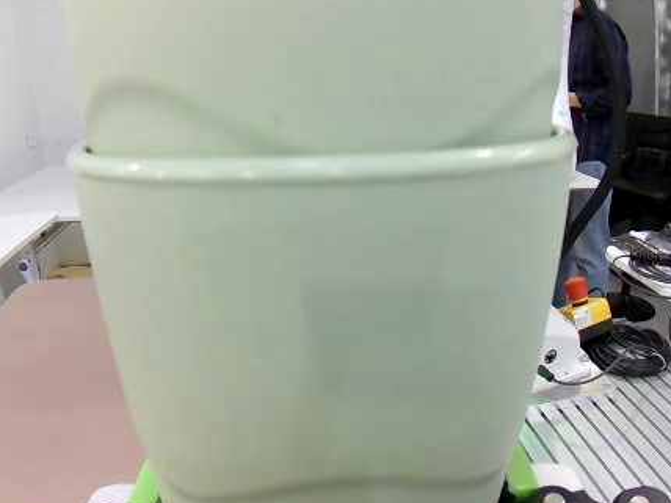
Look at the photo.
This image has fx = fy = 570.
Relative to the camera, the surface at (127, 298) sits at a depth of 73 mm.
Seen from the camera, the surface at (464, 384) lies at a depth of 76 mm.
The surface at (93, 188) sits 68 mm from the camera.
From where the picture was taken, the surface at (433, 480) is about 81 mm away.
The surface at (19, 276) sits 1254 mm from the camera.
Looking through the camera, the surface at (656, 72) is about 3057 mm away.
In camera coordinates, the surface at (204, 494) has a depth of 82 mm.
Taking depth into account, the surface at (464, 384) and the surface at (93, 188) are 56 mm apart.
